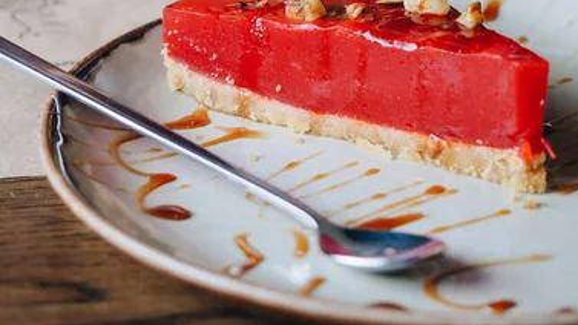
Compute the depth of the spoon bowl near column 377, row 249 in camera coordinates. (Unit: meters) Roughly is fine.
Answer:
about 0.43 meters
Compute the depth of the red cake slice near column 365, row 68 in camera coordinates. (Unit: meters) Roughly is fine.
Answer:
about 0.50 meters
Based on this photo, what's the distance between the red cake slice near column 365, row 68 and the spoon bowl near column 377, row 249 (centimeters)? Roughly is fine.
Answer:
about 8 centimeters
